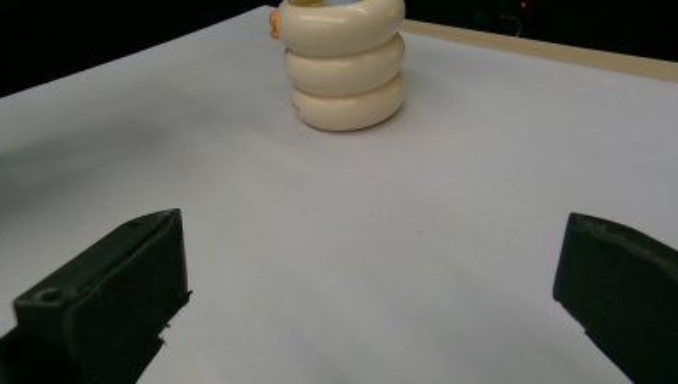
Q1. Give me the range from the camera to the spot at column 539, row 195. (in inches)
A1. It's 9.4in away.

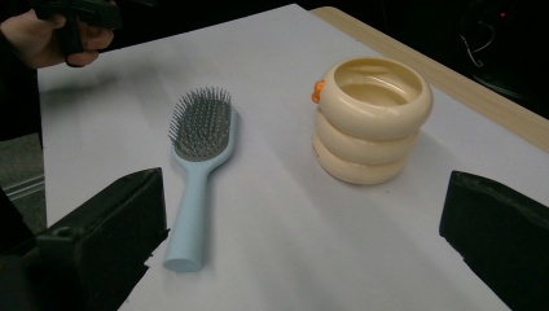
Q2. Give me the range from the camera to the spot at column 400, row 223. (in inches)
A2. It's 10.5in away.

